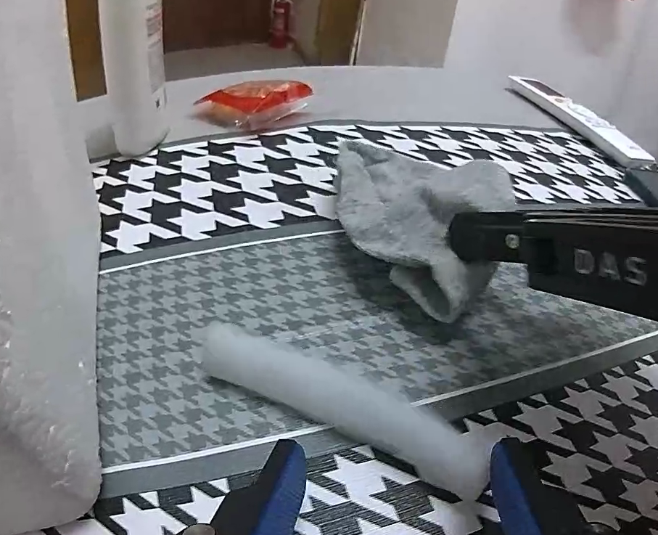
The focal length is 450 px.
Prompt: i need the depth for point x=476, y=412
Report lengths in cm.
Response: 15.1 cm.

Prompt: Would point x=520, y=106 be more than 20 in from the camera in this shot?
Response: No.

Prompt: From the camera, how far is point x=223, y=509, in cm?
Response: 8.4 cm.

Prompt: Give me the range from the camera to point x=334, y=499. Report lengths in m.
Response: 0.126 m.

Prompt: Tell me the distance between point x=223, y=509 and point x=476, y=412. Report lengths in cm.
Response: 10.2 cm.

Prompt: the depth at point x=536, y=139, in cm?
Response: 35.4 cm.

